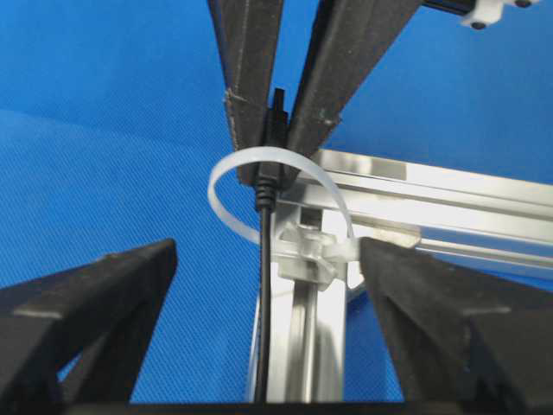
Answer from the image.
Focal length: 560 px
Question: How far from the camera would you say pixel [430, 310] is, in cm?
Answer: 10.5 cm

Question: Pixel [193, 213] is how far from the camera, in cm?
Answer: 23.1 cm

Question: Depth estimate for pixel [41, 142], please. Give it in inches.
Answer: 9.5 in

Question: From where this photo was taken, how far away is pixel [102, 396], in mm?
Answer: 116 mm

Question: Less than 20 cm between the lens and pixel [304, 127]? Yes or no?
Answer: yes

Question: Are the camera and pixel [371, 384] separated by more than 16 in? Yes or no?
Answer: no

